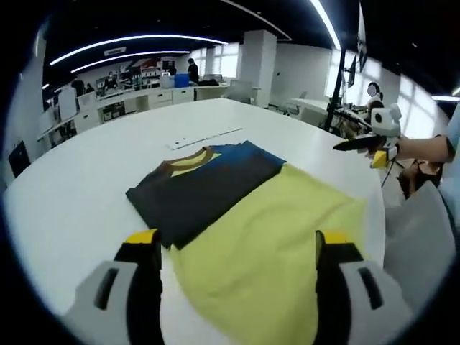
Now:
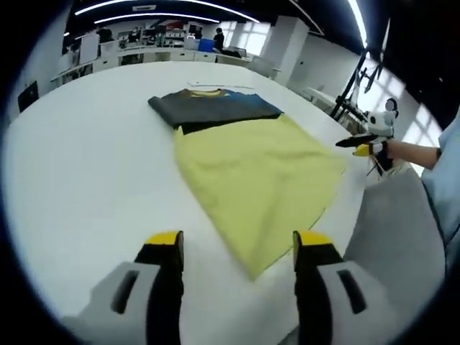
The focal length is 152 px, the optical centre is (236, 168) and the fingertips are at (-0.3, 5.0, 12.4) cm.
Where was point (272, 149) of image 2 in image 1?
[287, 232]
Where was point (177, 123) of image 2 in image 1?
[168, 241]
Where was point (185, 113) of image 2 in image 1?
[174, 216]
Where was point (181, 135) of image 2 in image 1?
[176, 252]
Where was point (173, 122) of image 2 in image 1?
[164, 241]
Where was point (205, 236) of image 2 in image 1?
out of view
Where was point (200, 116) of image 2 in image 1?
[194, 213]
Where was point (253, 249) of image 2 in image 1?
out of view
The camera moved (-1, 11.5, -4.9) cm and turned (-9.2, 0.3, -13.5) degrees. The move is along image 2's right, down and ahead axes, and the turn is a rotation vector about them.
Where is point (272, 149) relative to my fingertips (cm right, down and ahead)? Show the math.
In image 1: (287, 232)
Lens distortion: too large to triangulate
Estimated depth: about 27.4 cm
Right of the camera: about 6.5 cm
Down from the camera: about -3.6 cm
From the fingertips = (right, down, depth) - fingertips = (6.5, -3.6, 27.4) - (-0.3, 5.0, 12.4) = (6.8, -8.6, 15.0) cm
Between the fingers? no
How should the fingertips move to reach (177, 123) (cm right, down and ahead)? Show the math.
In image 1: (168, 241)
Lens distortion: too large to triangulate
Estimated depth: about 23.0 cm
Right of the camera: about -9.9 cm
Down from the camera: about -7.6 cm
From the fingertips = (right, down, depth) - fingertips = (-9.9, -7.6, 23.0) - (-0.3, 5.0, 12.4) = (-9.6, -12.6, 10.6) cm
Between the fingers? no
